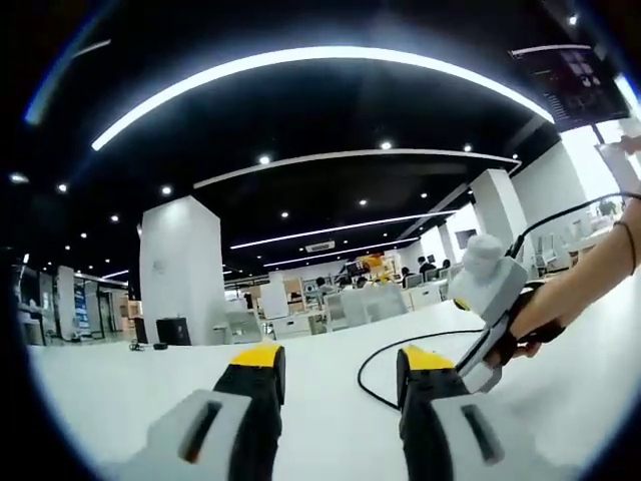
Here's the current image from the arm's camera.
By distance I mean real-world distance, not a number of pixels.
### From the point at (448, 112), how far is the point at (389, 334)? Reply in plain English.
approx 10.3 feet

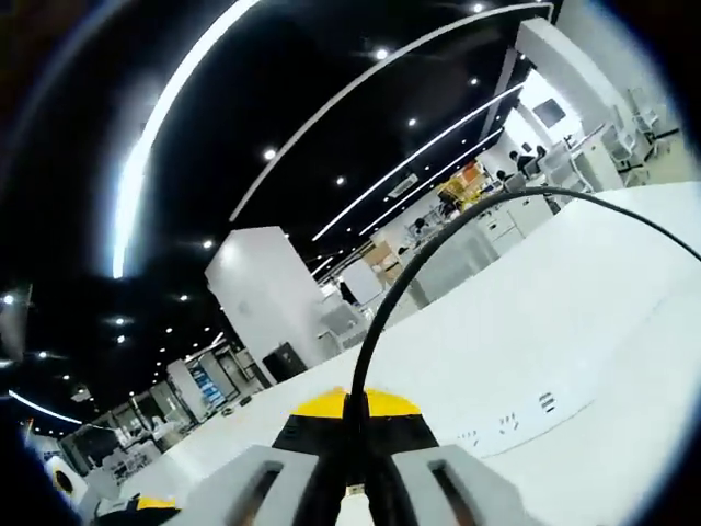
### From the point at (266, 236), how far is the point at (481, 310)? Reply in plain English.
approx 10.8 feet

